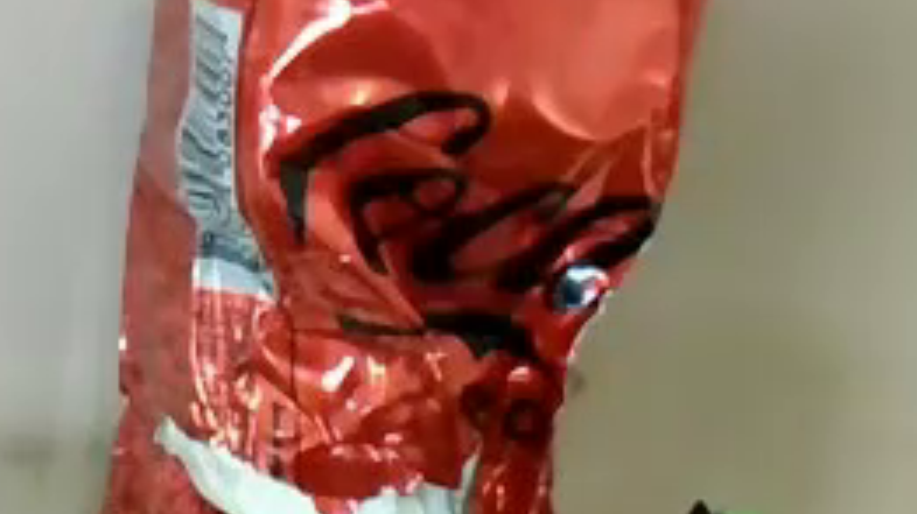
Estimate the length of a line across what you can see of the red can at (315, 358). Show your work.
Real size ≈ 4.2 cm
Edges: (119, 333), (563, 390)
Size in pixels = sqrt((563 - 119)^2 + (390 - 333)^2) = 448 px
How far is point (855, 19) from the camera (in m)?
0.139
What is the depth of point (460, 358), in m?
0.107
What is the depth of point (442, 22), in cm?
9.8
